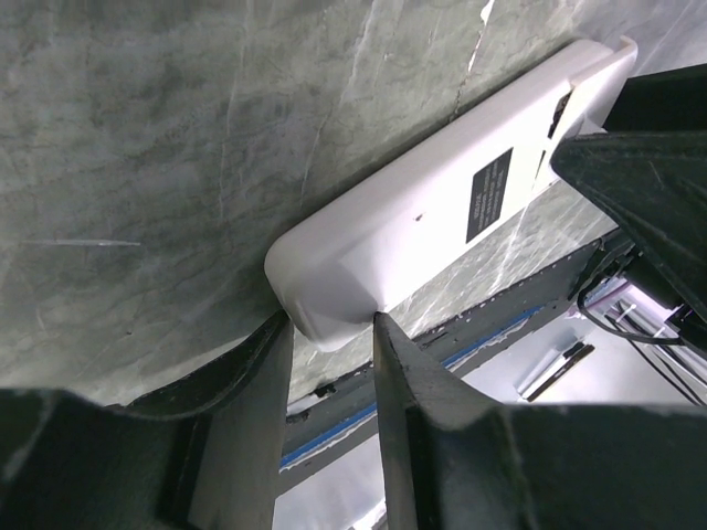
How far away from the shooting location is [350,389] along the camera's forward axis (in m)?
0.24

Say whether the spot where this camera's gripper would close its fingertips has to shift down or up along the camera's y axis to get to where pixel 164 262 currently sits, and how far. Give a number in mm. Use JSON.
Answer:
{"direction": "up", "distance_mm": 19}

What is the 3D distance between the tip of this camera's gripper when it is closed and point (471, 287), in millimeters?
123

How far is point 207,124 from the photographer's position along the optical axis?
0.287ft

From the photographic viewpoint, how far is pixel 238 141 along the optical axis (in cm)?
9.5

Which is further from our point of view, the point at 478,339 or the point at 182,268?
the point at 478,339

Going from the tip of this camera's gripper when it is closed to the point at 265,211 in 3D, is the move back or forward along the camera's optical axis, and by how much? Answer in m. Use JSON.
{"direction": "back", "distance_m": 0.036}

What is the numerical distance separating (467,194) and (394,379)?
6.7 cm

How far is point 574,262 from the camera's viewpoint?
354 mm

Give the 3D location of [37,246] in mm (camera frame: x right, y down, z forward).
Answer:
(-62, -4, 84)

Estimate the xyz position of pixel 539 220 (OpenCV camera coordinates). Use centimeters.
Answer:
(10.4, -2.6, 24.0)

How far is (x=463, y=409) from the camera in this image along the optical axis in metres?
0.07

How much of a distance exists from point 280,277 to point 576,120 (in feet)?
0.37

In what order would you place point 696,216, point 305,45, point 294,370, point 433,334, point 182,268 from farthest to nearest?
point 433,334, point 294,370, point 696,216, point 182,268, point 305,45

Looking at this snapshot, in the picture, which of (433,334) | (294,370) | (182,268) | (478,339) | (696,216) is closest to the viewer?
(182,268)

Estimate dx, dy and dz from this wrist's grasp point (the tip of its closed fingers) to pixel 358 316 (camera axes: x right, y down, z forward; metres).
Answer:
(0.008, -0.002, -0.009)

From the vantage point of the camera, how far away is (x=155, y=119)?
81mm

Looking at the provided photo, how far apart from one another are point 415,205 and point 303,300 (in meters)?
0.04

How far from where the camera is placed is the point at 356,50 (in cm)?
9.7

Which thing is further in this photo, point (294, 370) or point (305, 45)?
point (294, 370)

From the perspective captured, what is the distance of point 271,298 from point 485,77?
0.10 metres

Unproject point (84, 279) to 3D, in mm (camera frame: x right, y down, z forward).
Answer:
(-59, 3, 95)

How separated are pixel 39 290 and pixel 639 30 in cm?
21.4

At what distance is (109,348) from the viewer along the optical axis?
114 millimetres

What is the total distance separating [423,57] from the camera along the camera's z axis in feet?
0.36

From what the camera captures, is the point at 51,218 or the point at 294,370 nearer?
the point at 51,218
